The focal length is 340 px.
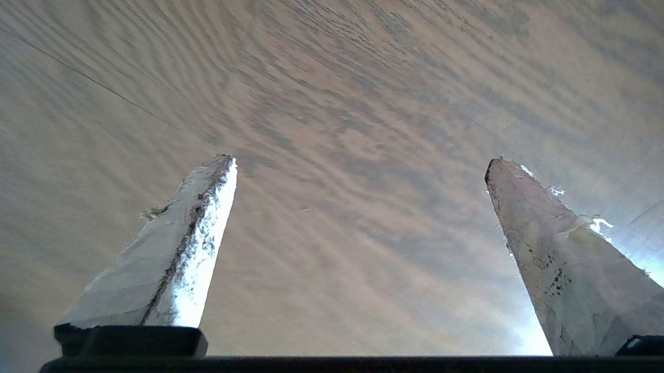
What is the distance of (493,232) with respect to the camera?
11.04 inches
